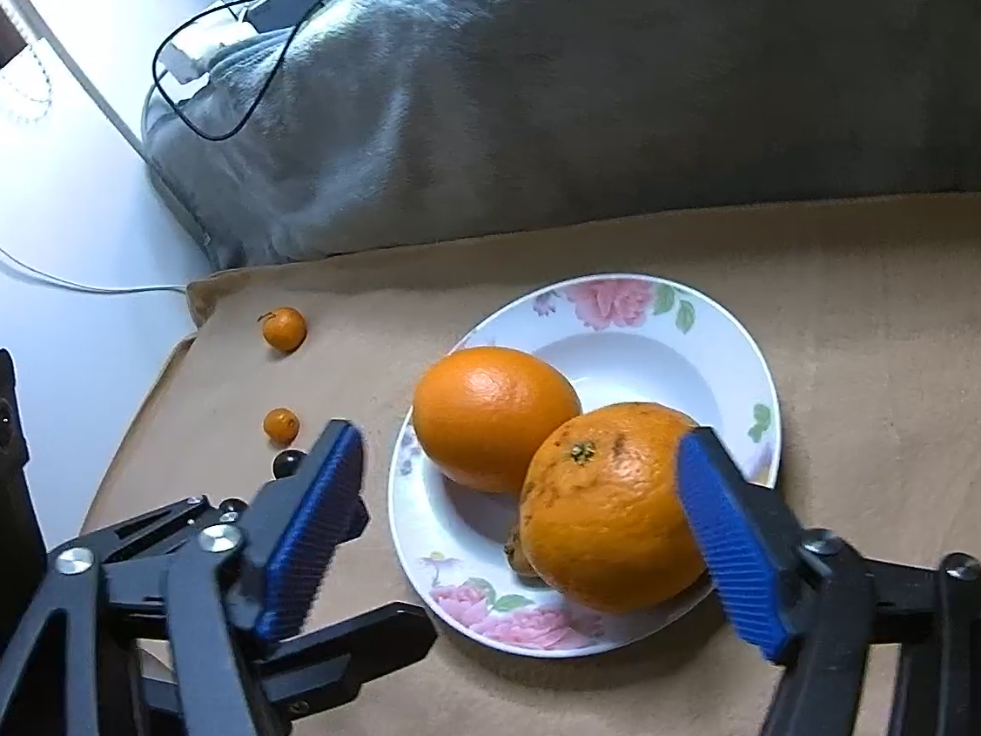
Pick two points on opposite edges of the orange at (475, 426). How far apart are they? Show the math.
Actual size: about 6.2 cm
Edge pixels: (442, 470), (531, 355)
Size in pixels = sqrt((531 - 442)^2 + (470 - 355)^2) = 145 px
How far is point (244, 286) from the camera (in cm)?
51.5
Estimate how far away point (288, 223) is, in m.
0.416
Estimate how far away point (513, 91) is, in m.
0.255
